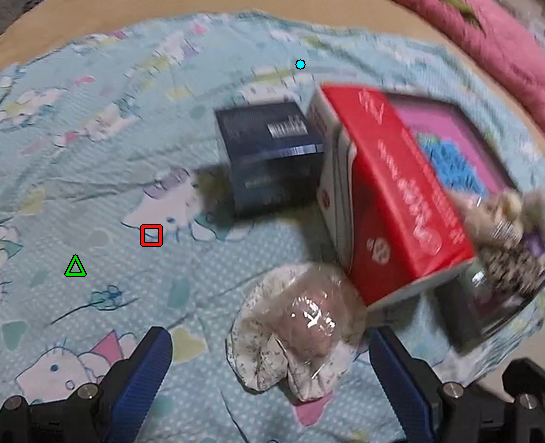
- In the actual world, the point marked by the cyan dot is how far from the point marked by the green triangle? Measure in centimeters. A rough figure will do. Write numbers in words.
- thirty-nine centimetres
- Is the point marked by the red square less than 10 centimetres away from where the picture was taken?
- no
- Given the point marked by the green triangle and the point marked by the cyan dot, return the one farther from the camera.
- the point marked by the cyan dot
